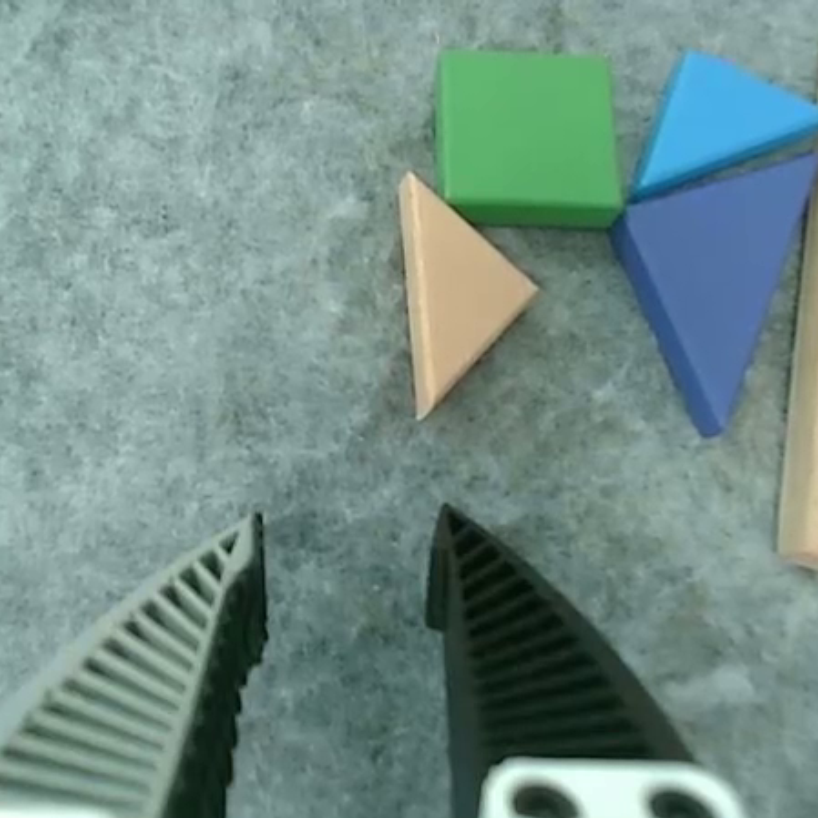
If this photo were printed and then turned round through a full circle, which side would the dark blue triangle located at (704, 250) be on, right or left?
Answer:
right
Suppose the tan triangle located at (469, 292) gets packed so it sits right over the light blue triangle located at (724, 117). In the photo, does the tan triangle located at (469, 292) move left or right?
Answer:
right
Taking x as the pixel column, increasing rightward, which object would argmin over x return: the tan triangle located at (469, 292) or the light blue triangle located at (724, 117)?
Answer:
the tan triangle
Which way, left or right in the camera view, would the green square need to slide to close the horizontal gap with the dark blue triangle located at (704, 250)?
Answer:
right
